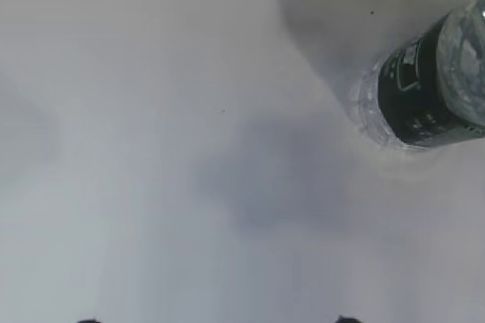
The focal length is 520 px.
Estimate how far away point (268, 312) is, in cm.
28.7
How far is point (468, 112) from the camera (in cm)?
22.1
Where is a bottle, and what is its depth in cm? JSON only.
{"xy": [471, 79], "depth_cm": 20.7}
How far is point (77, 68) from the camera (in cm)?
27.2
